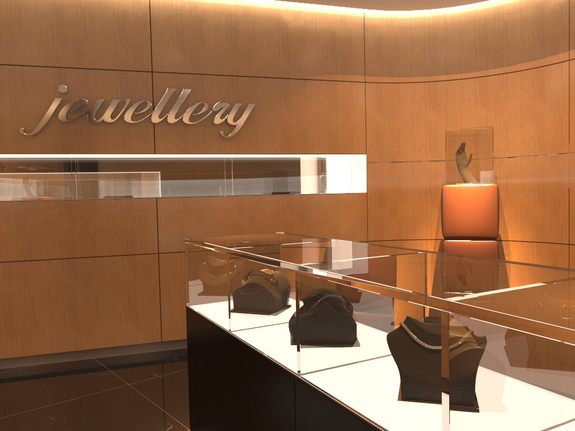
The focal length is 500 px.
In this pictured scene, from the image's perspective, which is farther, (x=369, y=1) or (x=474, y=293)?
(x=369, y=1)

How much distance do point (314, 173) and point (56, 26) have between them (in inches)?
105

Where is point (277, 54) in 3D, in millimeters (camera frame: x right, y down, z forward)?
(-102, -1580, 4891)

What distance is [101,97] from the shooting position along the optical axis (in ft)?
14.5

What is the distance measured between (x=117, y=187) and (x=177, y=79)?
44.8 inches

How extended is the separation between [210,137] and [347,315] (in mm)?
3602

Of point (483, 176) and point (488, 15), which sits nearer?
point (483, 176)

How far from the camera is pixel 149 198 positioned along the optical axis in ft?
15.0

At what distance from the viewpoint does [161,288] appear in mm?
4639

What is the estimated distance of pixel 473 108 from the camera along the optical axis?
16.8ft

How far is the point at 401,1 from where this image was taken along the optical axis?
16.0 feet

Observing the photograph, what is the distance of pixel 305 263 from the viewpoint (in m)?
1.67

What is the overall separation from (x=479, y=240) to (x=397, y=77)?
195 cm

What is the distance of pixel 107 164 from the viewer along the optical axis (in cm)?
446

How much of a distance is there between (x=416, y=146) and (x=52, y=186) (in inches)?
141

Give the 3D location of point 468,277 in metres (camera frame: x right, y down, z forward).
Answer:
(0.48, 0.17, 1.33)

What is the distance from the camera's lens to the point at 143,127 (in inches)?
179

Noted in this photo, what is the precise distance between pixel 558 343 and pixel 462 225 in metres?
3.74

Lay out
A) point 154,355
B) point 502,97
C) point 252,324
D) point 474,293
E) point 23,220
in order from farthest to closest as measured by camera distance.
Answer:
point 502,97
point 154,355
point 23,220
point 252,324
point 474,293

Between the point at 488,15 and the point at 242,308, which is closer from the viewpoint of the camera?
the point at 242,308

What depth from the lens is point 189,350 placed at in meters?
2.74

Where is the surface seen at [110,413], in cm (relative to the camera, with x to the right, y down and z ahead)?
(-120, 134, 336)

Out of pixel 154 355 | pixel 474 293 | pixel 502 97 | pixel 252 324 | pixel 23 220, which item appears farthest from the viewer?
pixel 502 97
